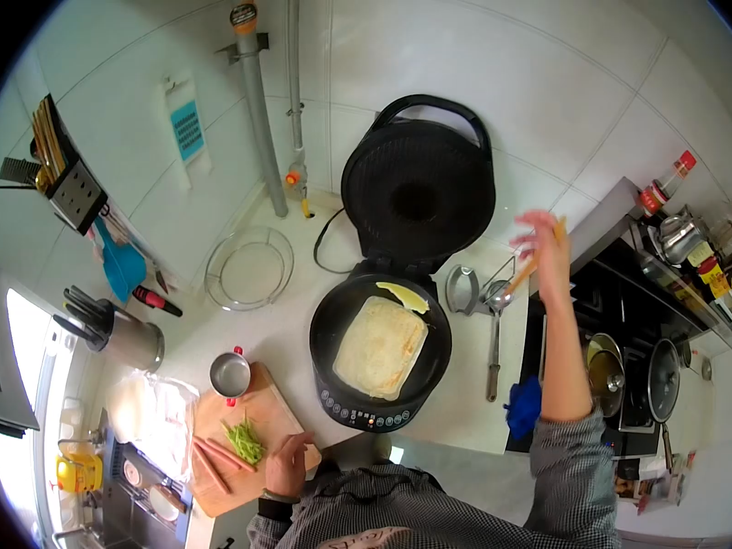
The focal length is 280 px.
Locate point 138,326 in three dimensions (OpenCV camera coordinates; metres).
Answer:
(-0.700, 0.143, 0.641)

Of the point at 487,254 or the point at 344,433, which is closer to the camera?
the point at 344,433

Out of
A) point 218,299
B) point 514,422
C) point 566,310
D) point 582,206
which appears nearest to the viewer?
point 566,310

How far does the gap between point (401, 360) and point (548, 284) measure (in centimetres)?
40.1

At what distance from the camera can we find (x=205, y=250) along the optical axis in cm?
70.3

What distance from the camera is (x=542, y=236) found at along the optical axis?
33.2 centimetres

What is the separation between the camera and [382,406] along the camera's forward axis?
57.9 centimetres

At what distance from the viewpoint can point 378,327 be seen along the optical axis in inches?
26.31

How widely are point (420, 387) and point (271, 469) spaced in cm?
38.0

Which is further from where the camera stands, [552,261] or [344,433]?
[344,433]

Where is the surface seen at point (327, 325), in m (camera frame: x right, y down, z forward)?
(-0.092, 0.121, 0.662)

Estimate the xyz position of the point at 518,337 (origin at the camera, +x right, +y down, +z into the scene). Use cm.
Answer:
(44.1, 17.9, 71.6)

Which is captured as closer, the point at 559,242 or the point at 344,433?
the point at 559,242

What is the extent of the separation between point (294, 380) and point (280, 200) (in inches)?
20.62

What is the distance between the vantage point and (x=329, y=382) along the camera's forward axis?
1.974 ft

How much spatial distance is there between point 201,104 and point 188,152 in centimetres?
11.1

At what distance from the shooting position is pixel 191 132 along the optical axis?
46.7cm

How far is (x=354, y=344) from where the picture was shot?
0.641m

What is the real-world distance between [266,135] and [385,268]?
0.465 m

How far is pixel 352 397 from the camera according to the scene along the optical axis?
0.586 meters

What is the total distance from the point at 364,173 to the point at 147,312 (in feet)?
2.442

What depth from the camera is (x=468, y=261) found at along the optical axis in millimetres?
827

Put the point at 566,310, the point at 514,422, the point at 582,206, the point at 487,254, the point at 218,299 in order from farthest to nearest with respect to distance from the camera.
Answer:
the point at 487,254 > the point at 218,299 > the point at 514,422 > the point at 582,206 > the point at 566,310
